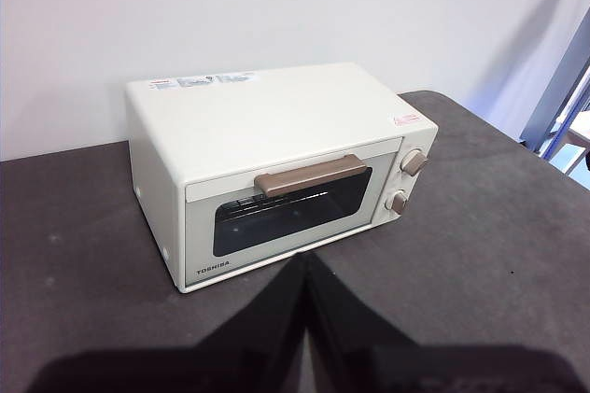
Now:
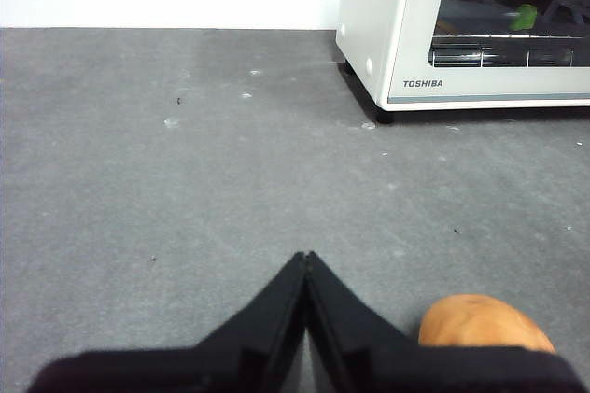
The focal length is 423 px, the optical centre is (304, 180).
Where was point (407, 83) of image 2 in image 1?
[200, 271]
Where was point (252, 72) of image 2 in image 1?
[51, 239]
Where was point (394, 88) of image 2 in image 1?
[189, 277]
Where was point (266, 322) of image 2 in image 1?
on the gripper
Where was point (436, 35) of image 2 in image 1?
[216, 240]
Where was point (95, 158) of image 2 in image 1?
out of view
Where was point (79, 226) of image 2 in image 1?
out of view
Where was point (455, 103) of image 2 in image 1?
[241, 269]
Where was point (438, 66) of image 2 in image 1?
[222, 255]
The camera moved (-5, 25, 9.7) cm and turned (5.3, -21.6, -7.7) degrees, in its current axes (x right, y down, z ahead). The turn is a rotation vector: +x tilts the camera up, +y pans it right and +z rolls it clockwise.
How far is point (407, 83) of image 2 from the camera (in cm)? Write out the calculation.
Match in image 1: (200, 271)
Lens distortion: small
Without the rotation = (200, 271) rotated by (-5.3, 21.6, 7.7) degrees = (347, 306)
Shift in y = 306 − 83 = 223 px
Pixels from centre = 306 − 180 = 126 px
Depth = (focal length × move down − pixels from centre × move ahead) ÷ shift = (423 × 25 − 126 × 9.7) ÷ 223 = (10575 − 1222.2) ÷ 223 = 9352.8 ÷ 223 = 41.9 cm
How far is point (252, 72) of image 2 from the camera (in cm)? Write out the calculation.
Match in image 1: (51, 239)
Lens distortion: small
Without the rotation = (51, 239) rotated by (-5.3, 21.6, 7.7) degrees = (226, 249)
Shift in y = 249 − 72 = 177 px
Pixels from centre = 249 − 180 = 69 px
Depth = (focal length × move down − pixels from centre × move ahead) ÷ shift = (423 × 25 − 69 × 9.7) ÷ 177 = (10575 − 669.3) ÷ 177 = 9905.7 ÷ 177 = 56.0 cm
